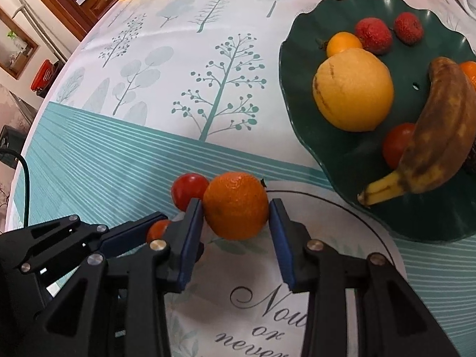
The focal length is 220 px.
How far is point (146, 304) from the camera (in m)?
0.048
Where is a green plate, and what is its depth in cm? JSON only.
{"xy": [349, 158], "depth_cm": 12.1}
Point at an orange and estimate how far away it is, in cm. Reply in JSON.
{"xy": [235, 198], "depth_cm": 11.0}
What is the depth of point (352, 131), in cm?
12.2
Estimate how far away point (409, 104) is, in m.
0.126
